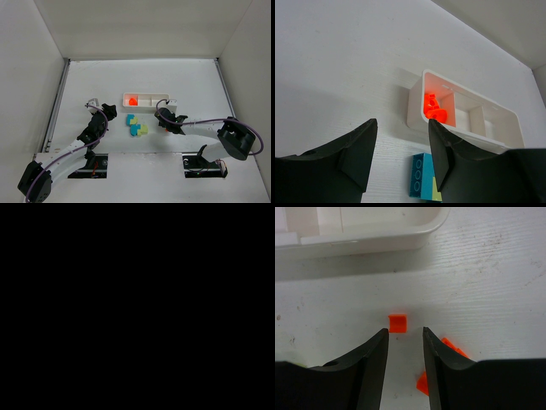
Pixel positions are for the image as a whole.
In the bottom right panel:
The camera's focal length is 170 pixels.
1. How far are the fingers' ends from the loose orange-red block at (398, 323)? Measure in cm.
1.3 cm
